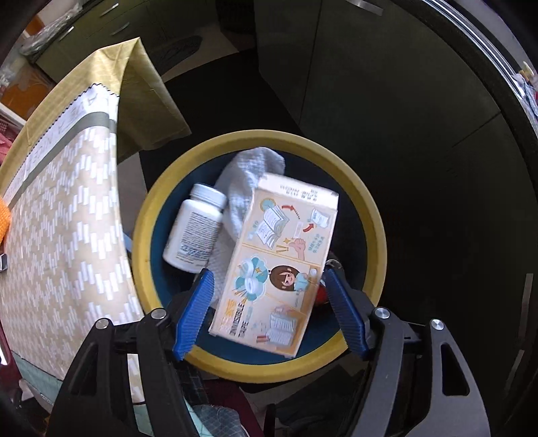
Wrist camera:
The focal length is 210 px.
Prompt: What's the distance to the yellow-rimmed bin at pixel (370,215) from the camera position?
Response: 0.162 metres

Prompt: Looking at the picture, what's the actual width of the white bottle at pixel (195,229)?
Response: 0.043 metres

